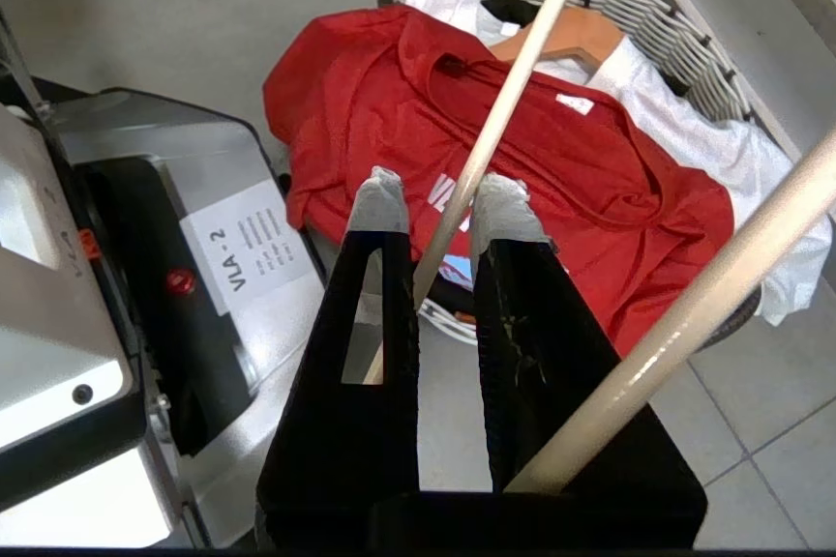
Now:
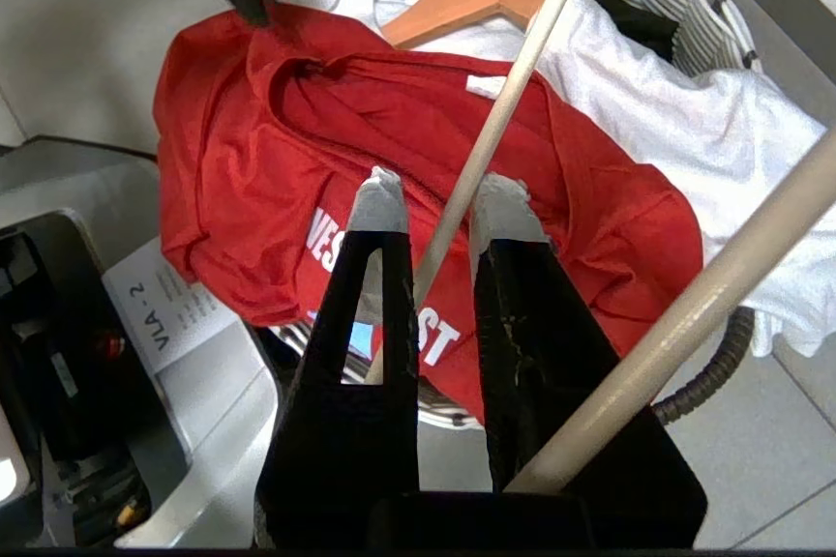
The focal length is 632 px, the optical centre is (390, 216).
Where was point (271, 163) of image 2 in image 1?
[410, 132]
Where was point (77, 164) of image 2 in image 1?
[165, 118]
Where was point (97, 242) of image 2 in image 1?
[179, 189]
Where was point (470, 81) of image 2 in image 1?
[560, 98]
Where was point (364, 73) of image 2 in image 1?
[480, 77]
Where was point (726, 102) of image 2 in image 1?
[738, 141]
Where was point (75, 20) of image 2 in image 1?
out of view
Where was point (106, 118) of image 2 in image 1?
hidden
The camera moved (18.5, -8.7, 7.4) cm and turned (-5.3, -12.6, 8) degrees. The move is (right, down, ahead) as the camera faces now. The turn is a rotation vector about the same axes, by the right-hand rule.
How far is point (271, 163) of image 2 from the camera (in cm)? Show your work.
In image 1: (410, 132)
Lens distortion: small
Without the rotation = (410, 132) rotated by (5.3, 12.6, -8) degrees = (537, 56)
Disparity in x = 537 - 271 = 266 px
Pixels from centre = 537 - 390 = 147 px
Depth = (focal length * move right - pixels from centre * move ahead) / disparity = (632 * 18.5 - 147 * 7.4) / 266 = (11692 - 1087.8) / 266 = 10604.2 / 266 = 39.9 cm
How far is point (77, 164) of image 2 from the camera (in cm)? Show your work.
In image 1: (165, 118)
Lens distortion: small
Without the rotation = (165, 118) rotated by (5.3, 12.6, -8) degrees = (295, 86)
Disparity in x = 295 - 77 = 218 px
Pixels from centre = 295 - 390 = -95 px
Depth = (focal length * move right - pixels from centre * move ahead) / disparity = (632 * 18.5 - (-95) * 7.4) / 218 = (11692 - (-703)) / 218 = 12395 / 218 = 56.9 cm
